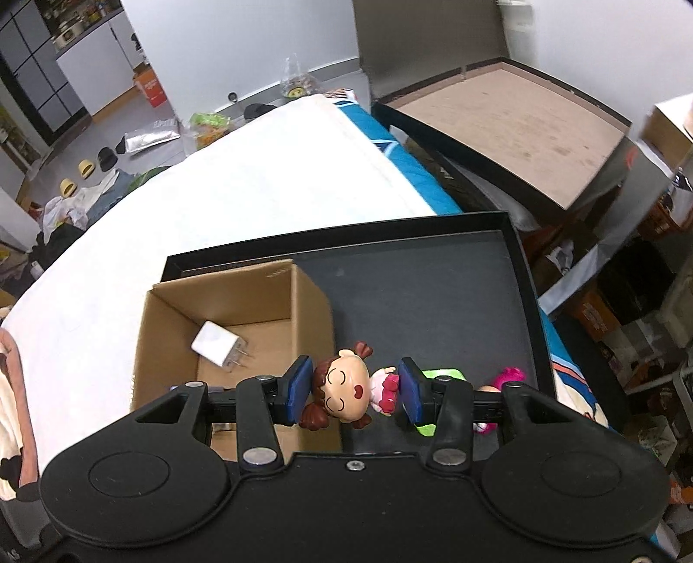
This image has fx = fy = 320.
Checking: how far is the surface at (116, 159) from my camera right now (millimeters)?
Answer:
1308
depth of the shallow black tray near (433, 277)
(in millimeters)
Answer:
328
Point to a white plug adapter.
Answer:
(215, 342)
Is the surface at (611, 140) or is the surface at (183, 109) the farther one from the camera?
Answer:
surface at (183, 109)
